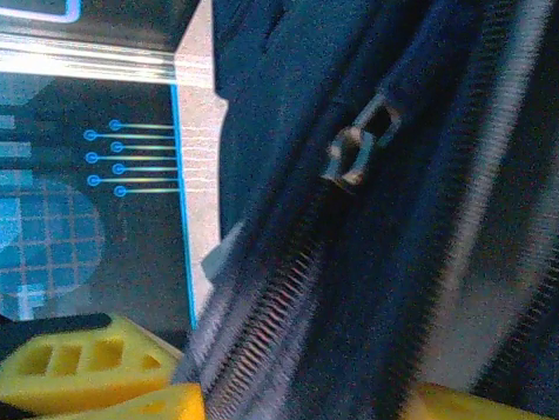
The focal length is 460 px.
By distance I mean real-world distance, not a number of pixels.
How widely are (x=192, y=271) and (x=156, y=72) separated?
0.339 metres

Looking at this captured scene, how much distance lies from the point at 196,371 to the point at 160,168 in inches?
28.05

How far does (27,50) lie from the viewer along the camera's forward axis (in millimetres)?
705

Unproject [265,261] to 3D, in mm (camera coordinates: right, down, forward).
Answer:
(-3, 11, 98)

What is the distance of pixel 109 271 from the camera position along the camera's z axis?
72.8cm

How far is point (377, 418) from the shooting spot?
7.9cm

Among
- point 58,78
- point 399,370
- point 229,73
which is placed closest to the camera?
point 399,370

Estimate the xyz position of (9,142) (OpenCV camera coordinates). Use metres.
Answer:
(-0.399, -0.098, 0.697)

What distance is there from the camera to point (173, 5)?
0.658 m

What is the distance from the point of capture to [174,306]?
761mm

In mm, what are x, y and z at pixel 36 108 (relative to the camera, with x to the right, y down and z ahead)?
(-369, -153, 718)

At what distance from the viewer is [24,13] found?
0.646 m

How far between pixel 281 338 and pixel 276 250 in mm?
19

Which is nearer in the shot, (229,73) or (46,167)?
(229,73)

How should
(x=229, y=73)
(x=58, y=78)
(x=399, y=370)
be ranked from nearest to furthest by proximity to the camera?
1. (x=399, y=370)
2. (x=229, y=73)
3. (x=58, y=78)

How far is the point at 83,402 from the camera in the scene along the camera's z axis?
132mm

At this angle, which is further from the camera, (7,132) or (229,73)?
(7,132)

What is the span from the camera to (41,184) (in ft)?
2.318

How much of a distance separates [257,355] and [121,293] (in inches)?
26.95

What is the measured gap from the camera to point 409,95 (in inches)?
3.67

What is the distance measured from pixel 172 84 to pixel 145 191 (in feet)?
0.629

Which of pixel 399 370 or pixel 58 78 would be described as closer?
pixel 399 370

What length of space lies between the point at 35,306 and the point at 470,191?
0.731 meters
